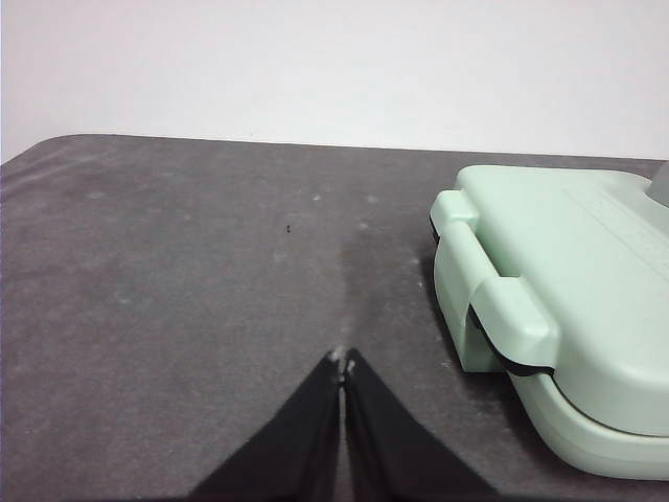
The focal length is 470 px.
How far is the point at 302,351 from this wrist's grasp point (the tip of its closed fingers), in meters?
0.198

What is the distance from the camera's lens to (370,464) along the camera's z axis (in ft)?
0.265

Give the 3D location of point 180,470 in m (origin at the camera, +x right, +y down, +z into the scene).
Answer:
(-0.080, 0.109, 0.237)

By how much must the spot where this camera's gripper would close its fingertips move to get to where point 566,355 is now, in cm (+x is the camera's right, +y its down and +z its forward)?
(10.1, 1.8, 9.5)

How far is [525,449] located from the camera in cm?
25.9

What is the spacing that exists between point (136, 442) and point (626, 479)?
0.253 m

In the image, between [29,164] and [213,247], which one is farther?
[29,164]

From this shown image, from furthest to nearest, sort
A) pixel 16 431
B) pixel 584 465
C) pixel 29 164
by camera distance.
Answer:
pixel 29 164, pixel 16 431, pixel 584 465

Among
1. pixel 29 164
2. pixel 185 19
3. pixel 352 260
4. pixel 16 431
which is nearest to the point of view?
pixel 16 431

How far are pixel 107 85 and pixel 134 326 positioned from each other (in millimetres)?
461

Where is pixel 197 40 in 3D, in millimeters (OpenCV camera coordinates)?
(-192, -279, 631)

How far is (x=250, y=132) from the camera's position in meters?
0.696

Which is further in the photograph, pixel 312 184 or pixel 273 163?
pixel 273 163

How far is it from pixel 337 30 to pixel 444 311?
18.02 inches

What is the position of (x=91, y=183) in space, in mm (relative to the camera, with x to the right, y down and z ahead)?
(-280, -76, 533)

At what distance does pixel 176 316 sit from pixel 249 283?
0.064 meters

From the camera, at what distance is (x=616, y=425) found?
20.0cm

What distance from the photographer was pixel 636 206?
0.339m

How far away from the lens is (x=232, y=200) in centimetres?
52.0

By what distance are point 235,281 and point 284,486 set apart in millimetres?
323

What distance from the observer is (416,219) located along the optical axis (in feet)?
1.655

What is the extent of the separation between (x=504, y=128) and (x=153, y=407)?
24.95 inches

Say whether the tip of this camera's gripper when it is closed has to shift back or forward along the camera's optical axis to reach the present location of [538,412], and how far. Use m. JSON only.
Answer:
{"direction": "forward", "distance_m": 0.115}

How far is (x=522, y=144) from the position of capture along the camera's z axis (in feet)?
2.410

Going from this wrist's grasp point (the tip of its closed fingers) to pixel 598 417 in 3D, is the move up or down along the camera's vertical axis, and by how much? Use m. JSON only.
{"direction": "down", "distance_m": 0.041}

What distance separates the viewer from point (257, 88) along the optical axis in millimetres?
667

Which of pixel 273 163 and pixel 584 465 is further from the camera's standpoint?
pixel 273 163
